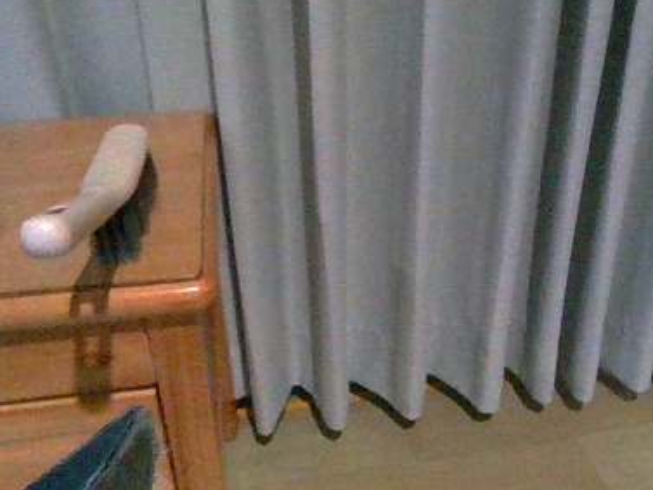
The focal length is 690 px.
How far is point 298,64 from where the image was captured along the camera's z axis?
79.3 cm

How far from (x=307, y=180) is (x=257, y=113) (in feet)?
0.359

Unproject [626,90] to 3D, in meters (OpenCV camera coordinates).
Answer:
(0.362, -0.187, 0.818)

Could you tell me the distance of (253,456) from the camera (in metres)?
1.095

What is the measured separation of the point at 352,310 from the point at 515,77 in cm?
40.0

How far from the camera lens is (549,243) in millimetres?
945

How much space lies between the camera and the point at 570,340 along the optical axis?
1.098m

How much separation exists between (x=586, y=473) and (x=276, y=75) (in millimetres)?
746

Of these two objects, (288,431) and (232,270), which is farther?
(288,431)

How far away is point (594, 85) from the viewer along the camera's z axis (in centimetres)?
80.0

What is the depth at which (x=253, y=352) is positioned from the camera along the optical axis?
0.952 meters

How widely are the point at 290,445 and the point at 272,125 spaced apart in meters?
0.547

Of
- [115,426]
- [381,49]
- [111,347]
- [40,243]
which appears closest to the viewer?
[115,426]

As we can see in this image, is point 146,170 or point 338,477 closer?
point 146,170

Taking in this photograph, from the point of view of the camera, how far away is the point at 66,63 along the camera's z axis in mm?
793

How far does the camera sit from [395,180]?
2.950 feet

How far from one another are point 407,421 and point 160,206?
2.307 feet

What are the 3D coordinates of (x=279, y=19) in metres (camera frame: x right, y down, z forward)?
(-0.050, -0.247, 0.774)

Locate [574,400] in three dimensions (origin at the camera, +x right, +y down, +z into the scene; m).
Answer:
(0.432, 0.272, 1.163)

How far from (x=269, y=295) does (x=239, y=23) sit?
35.1 centimetres

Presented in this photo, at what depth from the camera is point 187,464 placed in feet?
1.805

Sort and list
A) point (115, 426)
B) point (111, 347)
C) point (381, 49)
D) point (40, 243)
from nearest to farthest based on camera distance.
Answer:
point (115, 426) < point (40, 243) < point (111, 347) < point (381, 49)

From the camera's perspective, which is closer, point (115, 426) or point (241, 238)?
point (115, 426)
